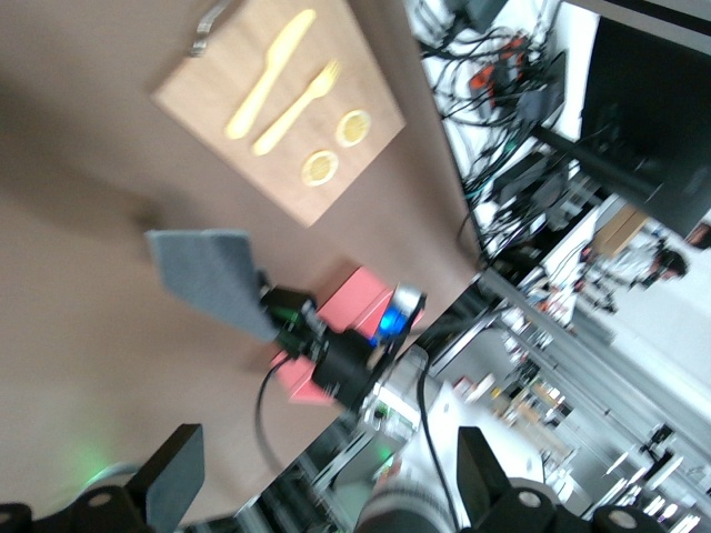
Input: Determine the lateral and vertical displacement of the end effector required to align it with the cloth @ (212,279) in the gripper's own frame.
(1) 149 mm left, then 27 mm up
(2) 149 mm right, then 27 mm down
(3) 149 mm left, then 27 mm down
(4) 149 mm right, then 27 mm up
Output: 1
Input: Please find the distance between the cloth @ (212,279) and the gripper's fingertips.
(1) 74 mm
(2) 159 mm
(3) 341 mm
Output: 3
